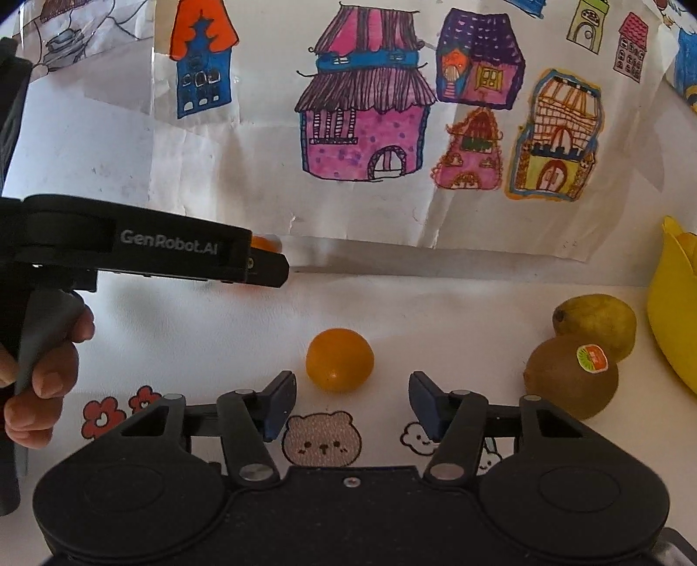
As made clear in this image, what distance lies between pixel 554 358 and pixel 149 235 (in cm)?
19.1

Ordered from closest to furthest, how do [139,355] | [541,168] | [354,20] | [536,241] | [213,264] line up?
1. [213,264]
2. [354,20]
3. [139,355]
4. [541,168]
5. [536,241]

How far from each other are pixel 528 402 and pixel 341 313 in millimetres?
142

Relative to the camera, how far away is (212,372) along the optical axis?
0.168 m

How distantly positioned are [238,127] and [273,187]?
0.146 ft

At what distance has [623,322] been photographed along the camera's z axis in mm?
164

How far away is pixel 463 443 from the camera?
2.62 inches

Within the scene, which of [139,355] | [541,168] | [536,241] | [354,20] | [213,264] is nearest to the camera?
[213,264]

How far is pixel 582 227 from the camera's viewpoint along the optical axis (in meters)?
0.226

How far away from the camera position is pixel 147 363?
16.4 centimetres

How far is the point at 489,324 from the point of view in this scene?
0.218m

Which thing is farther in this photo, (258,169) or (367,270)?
(367,270)

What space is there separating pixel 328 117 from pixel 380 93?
1.30 inches

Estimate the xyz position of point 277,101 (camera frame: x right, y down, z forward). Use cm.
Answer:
(-4.3, -11.3, 15.7)

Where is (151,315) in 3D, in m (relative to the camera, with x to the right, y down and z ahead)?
(-0.135, 0.010, 0.190)

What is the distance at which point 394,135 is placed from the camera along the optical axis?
173 mm

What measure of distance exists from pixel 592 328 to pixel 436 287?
120mm

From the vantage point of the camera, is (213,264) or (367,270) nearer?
(213,264)

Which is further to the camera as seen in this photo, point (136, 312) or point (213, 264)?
point (136, 312)

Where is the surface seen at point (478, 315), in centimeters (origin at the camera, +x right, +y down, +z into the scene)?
(9.1, 1.1, 22.3)

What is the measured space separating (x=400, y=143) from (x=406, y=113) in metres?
0.019

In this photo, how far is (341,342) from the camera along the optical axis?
0.159 m

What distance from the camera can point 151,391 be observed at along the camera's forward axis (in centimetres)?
15.2
